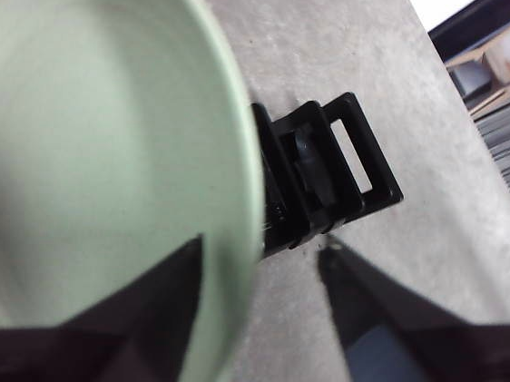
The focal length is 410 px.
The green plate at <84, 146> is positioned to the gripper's left.
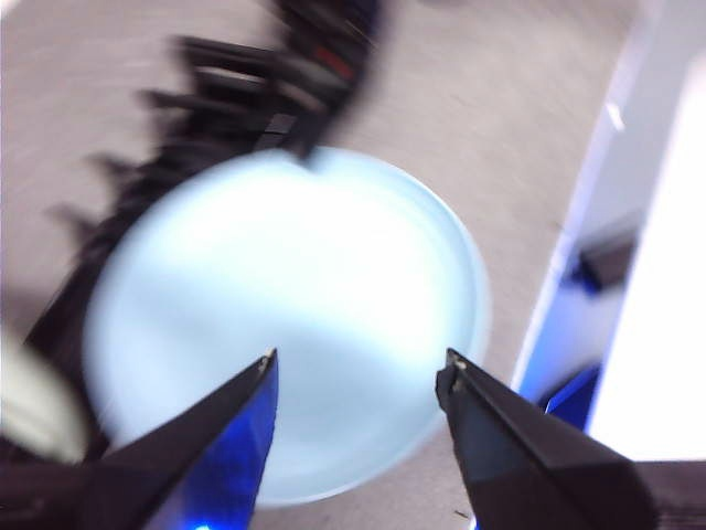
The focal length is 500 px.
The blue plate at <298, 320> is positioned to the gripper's left.
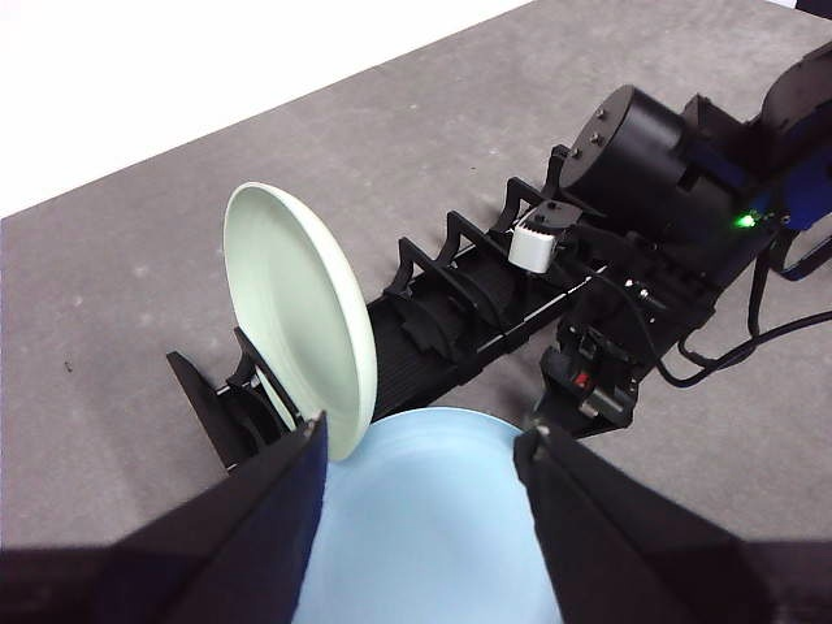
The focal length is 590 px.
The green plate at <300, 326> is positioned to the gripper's left.
